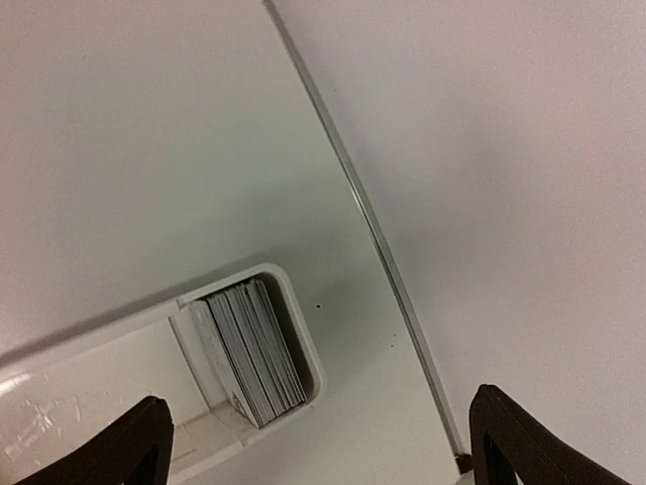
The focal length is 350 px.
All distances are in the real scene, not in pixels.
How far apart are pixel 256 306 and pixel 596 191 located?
0.798 feet

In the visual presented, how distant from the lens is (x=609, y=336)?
20.8cm

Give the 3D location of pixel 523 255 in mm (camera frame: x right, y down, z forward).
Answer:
(171, 10, 252)

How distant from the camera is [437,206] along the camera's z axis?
0.981 feet

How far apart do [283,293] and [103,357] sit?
13.3cm

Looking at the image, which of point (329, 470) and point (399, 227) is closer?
point (329, 470)

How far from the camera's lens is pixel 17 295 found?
0.173 metres

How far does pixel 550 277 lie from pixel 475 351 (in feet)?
0.427

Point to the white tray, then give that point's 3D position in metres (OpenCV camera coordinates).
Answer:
(310, 356), at (-0.004, 0.073, 0.217)

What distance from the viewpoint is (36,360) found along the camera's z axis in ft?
0.565

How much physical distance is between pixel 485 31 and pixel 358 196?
19.9 centimetres

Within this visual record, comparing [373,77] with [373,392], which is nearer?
[373,77]

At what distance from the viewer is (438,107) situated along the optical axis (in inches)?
10.05

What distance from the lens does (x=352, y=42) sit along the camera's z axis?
28.4 centimetres

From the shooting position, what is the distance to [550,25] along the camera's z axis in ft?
0.525

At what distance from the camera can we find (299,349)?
0.217 meters

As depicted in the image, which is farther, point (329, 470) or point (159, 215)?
point (329, 470)

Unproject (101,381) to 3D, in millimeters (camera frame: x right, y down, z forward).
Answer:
(-145, 93, 191)
